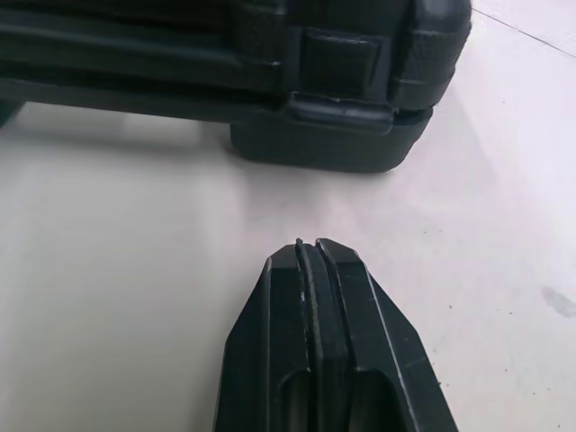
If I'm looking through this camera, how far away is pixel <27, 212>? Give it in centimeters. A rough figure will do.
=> It's 10 centimeters away.
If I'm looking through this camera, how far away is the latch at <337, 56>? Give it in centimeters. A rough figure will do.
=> It's 9 centimeters away.
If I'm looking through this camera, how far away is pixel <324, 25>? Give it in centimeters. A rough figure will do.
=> It's 8 centimeters away.
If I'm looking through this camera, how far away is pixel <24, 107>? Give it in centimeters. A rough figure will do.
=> It's 12 centimeters away.
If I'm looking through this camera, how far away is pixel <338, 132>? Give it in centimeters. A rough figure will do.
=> It's 10 centimeters away.
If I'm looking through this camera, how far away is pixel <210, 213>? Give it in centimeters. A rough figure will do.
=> It's 11 centimeters away.
